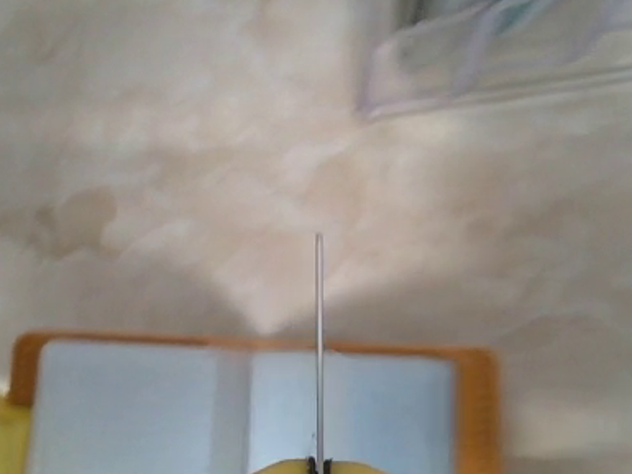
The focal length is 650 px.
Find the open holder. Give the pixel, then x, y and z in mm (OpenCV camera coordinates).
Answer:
[137, 422], at (-49, 51, 175)

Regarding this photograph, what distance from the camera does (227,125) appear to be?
236 mm

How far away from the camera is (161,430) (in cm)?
17.4

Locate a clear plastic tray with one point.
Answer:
[565,43]

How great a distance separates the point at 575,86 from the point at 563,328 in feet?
0.240

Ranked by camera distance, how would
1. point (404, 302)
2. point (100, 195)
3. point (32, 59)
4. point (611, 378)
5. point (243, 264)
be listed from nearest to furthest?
point (611, 378) < point (404, 302) < point (243, 264) < point (100, 195) < point (32, 59)

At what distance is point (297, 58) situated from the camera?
231 mm

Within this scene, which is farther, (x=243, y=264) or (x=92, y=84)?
(x=92, y=84)

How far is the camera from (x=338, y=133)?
0.719ft

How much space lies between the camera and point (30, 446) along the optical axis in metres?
0.171

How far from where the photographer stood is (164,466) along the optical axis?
0.171 meters

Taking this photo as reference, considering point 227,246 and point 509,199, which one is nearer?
point 509,199

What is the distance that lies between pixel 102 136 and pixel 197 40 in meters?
0.053

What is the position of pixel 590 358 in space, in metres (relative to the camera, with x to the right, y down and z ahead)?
(0.077, 0.034, 0.179)

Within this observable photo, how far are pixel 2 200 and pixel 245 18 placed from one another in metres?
0.125

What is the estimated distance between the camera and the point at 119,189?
0.247 metres

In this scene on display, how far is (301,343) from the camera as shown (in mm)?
209

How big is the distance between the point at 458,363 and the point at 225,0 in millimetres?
163

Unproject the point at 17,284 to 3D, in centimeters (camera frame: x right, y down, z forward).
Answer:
(-11.9, 1.9, 25.6)
